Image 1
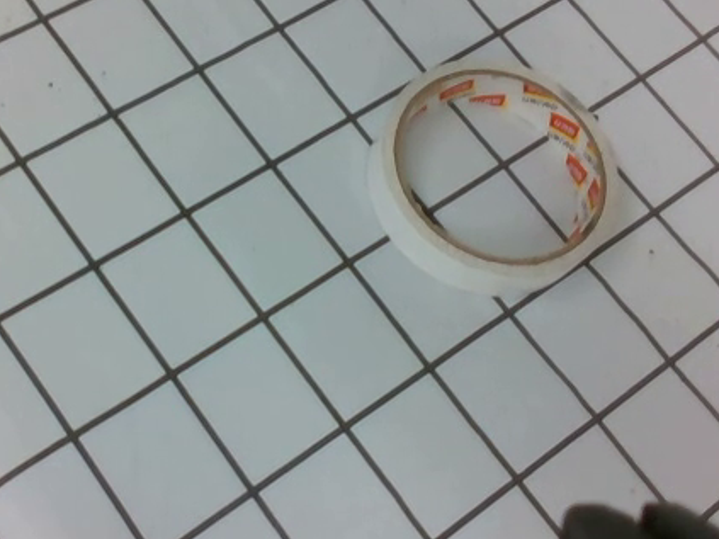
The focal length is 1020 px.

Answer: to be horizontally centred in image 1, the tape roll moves left.
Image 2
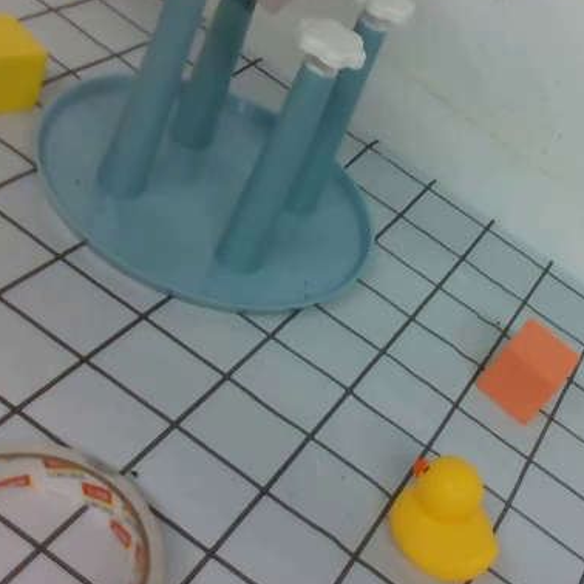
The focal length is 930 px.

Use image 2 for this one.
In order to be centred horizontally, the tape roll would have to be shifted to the right.
